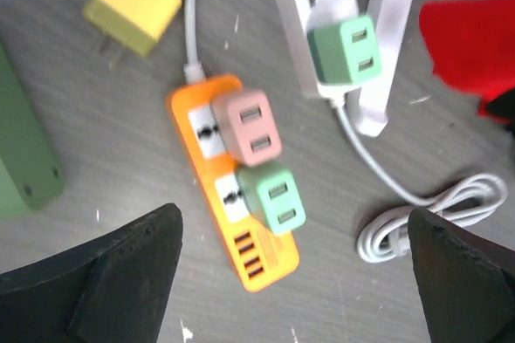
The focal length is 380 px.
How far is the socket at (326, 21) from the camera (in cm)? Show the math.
Real size ~ 5.6 cm
Edge pixels: (285, 32), (359, 13)
Size in the image = sqrt((359 - 285)**2 + (32 - 13)**2) = 76 px
Depth = focal length * real size / size in the image = 380 * 5.6 / 76 = 28.0 cm
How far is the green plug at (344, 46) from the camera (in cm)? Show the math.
Real size ~ 3.8 cm
Edge pixels: (338, 23), (354, 84)
Size in the image = sqrt((354 - 338)**2 + (84 - 23)**2) = 63 px
Depth = focal length * real size / size in the image = 380 * 3.8 / 63 = 22.9 cm
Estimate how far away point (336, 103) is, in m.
0.30
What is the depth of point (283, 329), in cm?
34.3
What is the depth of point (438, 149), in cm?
37.9
